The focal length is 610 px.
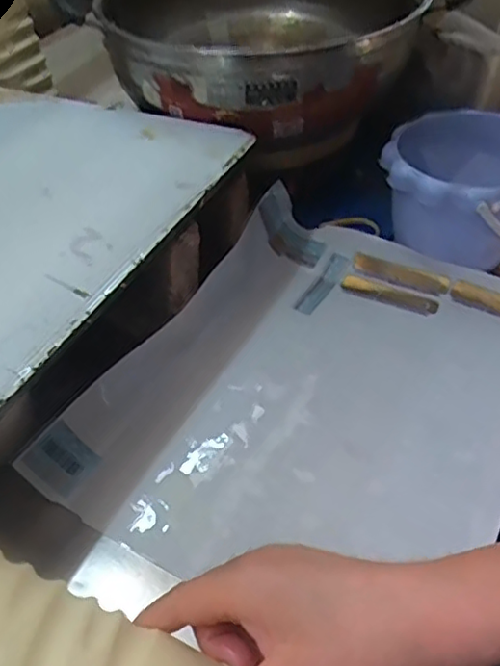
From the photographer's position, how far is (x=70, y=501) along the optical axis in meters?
0.435

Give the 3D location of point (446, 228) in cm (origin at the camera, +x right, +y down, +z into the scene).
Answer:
(17.1, -9.0, 55.3)

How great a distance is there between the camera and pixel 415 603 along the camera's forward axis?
239 millimetres

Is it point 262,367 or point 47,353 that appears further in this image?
point 262,367

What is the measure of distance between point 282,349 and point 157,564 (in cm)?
22.0

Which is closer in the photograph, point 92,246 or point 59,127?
point 92,246

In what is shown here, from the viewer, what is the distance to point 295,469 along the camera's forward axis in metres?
0.450

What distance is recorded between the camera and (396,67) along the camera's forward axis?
24.33 inches

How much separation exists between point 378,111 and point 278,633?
1.874ft

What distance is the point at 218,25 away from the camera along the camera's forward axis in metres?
0.690

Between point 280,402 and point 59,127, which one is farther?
point 59,127

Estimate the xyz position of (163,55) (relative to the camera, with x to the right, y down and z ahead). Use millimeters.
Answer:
(-75, -238, 542)

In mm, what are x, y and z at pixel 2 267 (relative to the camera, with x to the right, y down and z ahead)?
(-180, -48, 436)

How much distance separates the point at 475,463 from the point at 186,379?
0.232m

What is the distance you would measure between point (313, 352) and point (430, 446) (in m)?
0.128

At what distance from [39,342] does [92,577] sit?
0.163m

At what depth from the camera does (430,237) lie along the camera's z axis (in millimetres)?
577

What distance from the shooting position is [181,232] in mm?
477

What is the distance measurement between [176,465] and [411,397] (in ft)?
0.668

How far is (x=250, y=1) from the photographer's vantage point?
0.725m

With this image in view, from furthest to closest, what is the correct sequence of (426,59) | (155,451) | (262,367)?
(426,59), (262,367), (155,451)

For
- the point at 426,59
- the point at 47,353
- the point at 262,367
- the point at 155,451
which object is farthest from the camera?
the point at 426,59

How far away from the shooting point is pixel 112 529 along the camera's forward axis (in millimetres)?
428
